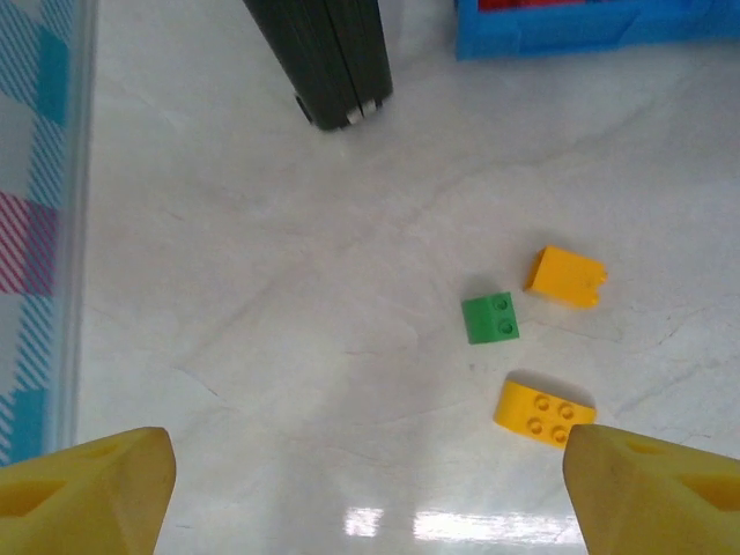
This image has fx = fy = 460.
The camera depth at the black case at (327, 43) is 25.0 centimetres.
The small green brick at (489, 317) is roughly 3.6 centimetres across.
The depth of the small green brick at (489, 317) is 30.6 centimetres.
